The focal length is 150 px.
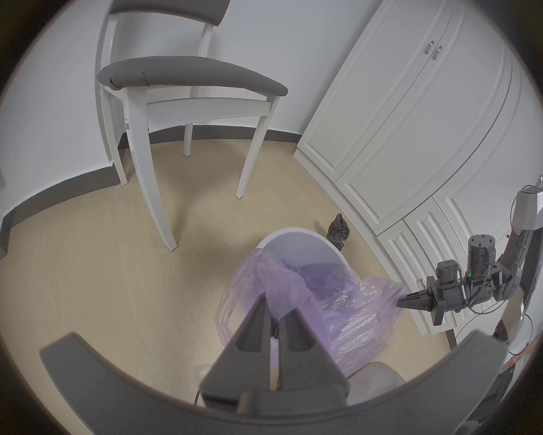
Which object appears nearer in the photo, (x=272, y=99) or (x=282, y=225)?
(x=272, y=99)

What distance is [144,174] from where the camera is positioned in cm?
17.8

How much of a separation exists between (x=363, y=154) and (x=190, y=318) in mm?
985

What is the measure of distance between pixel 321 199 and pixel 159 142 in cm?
98.7

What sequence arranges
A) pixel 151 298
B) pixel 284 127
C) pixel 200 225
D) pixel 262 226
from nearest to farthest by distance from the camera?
pixel 151 298, pixel 200 225, pixel 262 226, pixel 284 127

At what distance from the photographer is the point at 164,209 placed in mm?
446

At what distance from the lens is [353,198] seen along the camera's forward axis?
2.512 ft

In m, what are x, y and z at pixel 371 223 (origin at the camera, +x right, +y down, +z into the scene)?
(0.564, 0.031, 0.718)

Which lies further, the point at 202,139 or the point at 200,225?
the point at 202,139

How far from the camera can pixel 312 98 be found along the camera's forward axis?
2.953ft

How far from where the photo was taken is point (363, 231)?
780mm

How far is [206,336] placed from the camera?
0.292 meters

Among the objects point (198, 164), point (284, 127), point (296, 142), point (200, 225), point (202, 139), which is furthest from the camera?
point (296, 142)

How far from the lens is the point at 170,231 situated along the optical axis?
325 mm

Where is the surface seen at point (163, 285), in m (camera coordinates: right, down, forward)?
(-0.292, 0.182, 0.322)

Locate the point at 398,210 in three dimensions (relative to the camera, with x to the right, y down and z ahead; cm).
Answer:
(63.9, -3.8, 58.7)

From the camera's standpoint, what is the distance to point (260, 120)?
1.226 feet

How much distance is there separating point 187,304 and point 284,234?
0.321 meters

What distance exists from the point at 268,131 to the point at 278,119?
4.69 inches

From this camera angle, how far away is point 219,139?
83.3cm

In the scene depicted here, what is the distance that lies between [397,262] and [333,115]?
0.910 m

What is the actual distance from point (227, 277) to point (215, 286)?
1.73 inches

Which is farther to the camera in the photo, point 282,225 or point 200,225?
point 282,225
